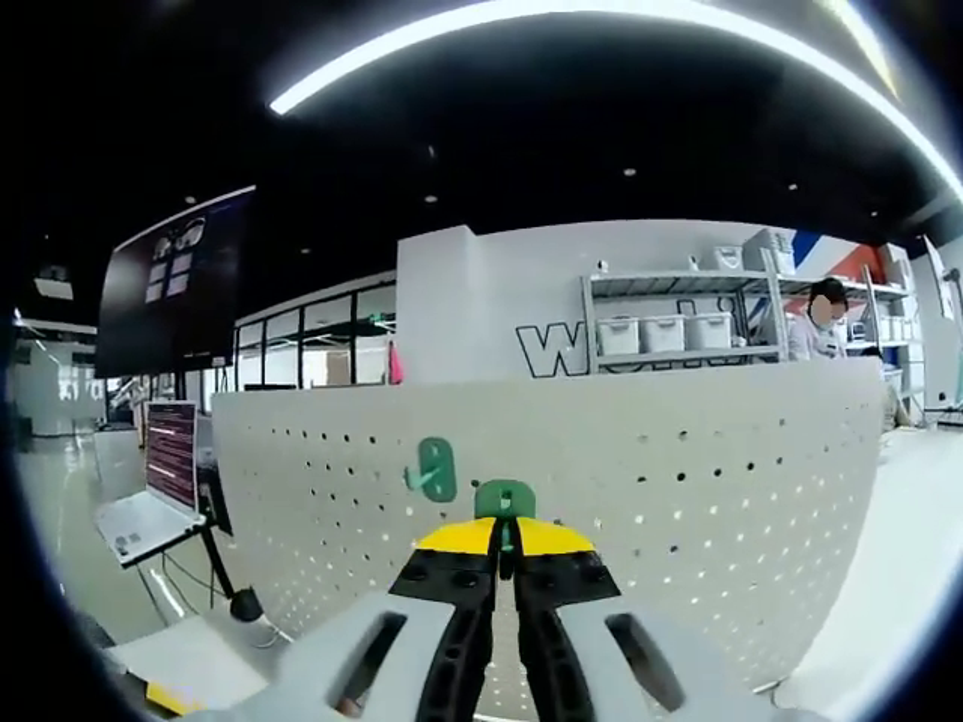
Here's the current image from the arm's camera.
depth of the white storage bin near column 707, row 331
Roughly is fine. 1811 millimeters
